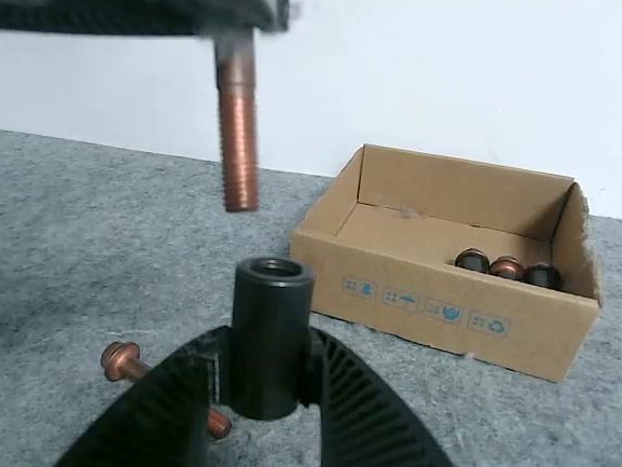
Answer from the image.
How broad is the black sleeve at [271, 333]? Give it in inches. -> 0.8 inches
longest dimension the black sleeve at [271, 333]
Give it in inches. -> 1.5 inches
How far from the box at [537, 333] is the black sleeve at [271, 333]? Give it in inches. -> 7.1 inches
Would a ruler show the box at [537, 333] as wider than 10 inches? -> No
